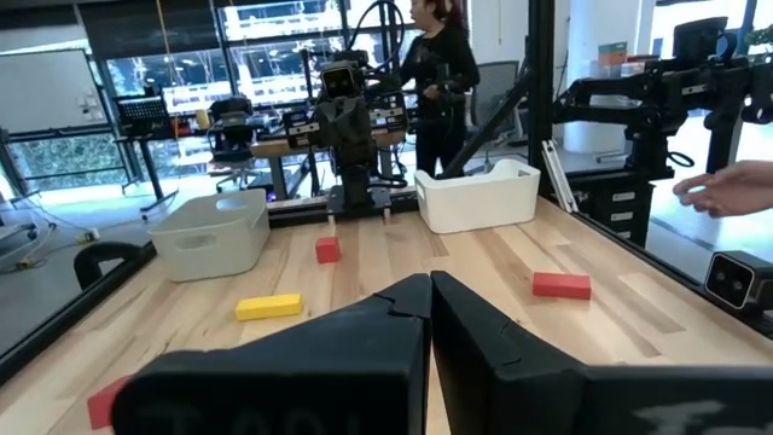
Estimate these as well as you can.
is the gripper right of the yellow block at (280,306)
Reply YES or NO.
YES

Still short of the yellow block at (280,306) after the jaws advance 10 centimeters straight ahead? Reply YES or NO.
YES

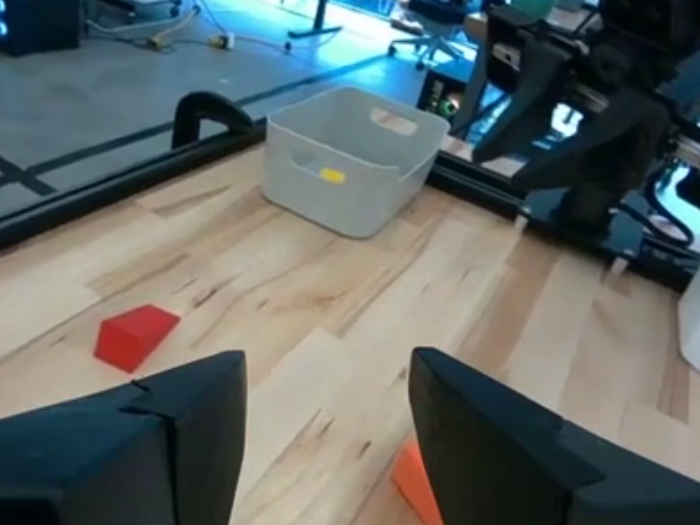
is the gripper right of the orange block at (409,474)
Reply YES or NO.
NO

Still short of the orange block at (409,474) after the jaws advance 35 centimeters straight ahead? Reply YES or NO.
NO

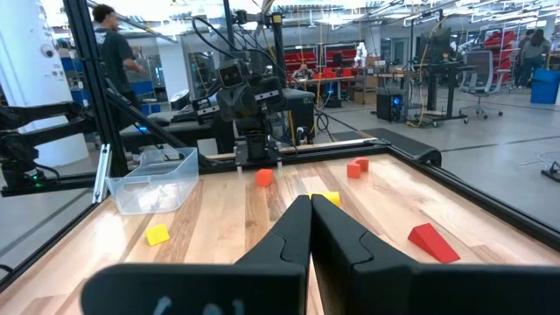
is the gripper right of the small yellow block at (156,233)
Reply YES or NO.
YES

Still short of the small yellow block at (156,233) after the jaws advance 70 centimeters straight ahead? Reply YES or NO.
NO

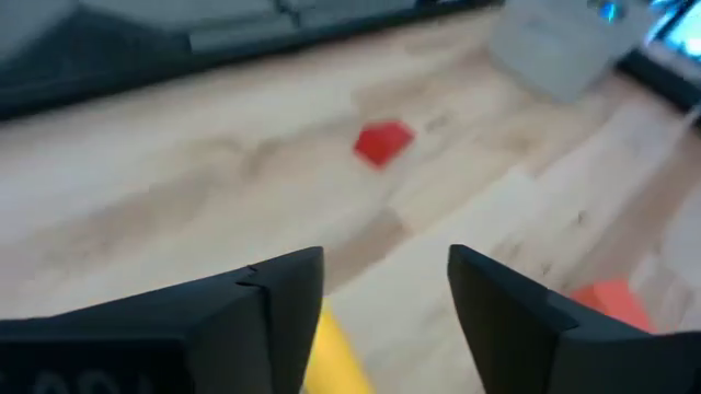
is the gripper right of the orange block at (607,296)
Reply YES or NO.
NO

Still short of the orange block at (607,296) after the jaws advance 6.1 centimeters straight ahead? Reply YES or NO.
YES

